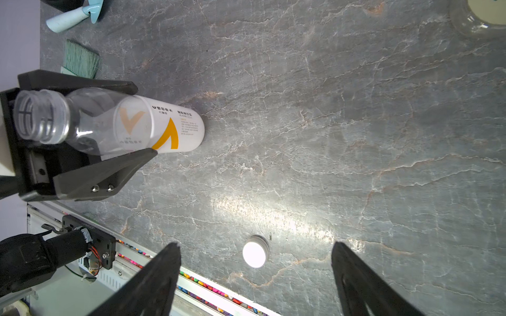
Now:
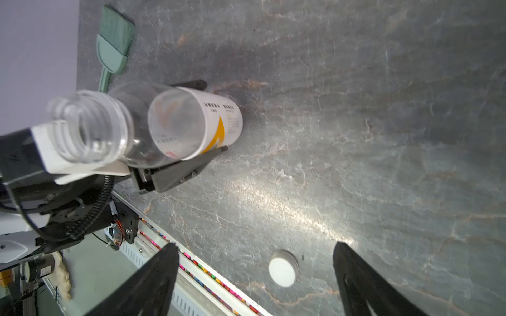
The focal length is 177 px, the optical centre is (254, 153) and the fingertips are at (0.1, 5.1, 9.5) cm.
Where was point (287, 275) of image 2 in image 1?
[259, 256]
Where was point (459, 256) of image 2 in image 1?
[380, 204]
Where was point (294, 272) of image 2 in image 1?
[265, 253]
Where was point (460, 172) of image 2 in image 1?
[368, 140]
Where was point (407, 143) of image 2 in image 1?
[331, 124]
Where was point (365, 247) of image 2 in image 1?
[316, 215]
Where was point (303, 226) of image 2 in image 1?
[267, 209]
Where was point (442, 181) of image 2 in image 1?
[358, 149]
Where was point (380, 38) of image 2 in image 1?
[300, 48]
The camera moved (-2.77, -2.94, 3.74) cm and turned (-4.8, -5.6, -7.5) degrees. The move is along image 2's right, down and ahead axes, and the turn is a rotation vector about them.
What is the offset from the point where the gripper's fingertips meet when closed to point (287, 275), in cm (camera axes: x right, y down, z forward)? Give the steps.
In image 1: (259, 256)
Lens distortion: small
Corrected for the turn = (259, 256) rotated by (4.8, 5.6, 7.5) degrees = (264, 238)
Parallax in y = 238 − 275 = -37 px
Pixels from centre = 238 − 153 = 85 px
Depth = (focal length × move down − pixels from centre × move ahead) ÷ parallax = (177 × (-2.94) − 85 × 3.74) ÷ (-37) = (-520.38 − 317.9) ÷ (-37) = -838.28 ÷ (-37) = 22.7 cm
Right of the camera ≈ 4.3 cm
Down from the camera ≈ 14.6 cm
From the fingertips = (right, down, depth) − fingertips = (4.3, 14.6, 22.7) − (0.1, 5.1, 9.5) = (4.2, 9.5, 13.2) cm
Would the fingertips close on that exact spot? no
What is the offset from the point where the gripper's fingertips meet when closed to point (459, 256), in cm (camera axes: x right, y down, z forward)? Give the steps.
In image 1: (380, 204)
Lens distortion: small
Corrected for the turn = (380, 204) rotated by (4.8, 5.6, 7.5) degrees = (397, 209)
Parallax in x = 397 − 459 = -62 px
Pixels from centre = 397 − 254 = 143 px
Depth = (focal length × move right − pixels from centre × move ahead) ÷ parallax = (177 × (-2.77) − 143 × 3.74) ÷ (-62) = (-490.29 − 534.82) ÷ (-62) = -1025.11 ÷ (-62) = 16.5 cm
Right of the camera ≈ 19.1 cm
Down from the camera ≈ 9.0 cm
From the fingertips = (right, down, depth) − fingertips = (19.1, 9.0, 16.5) − (0.1, 5.1, 9.5) = (19.0, 3.9, 7.0) cm
Would the fingertips close on that exact spot? no
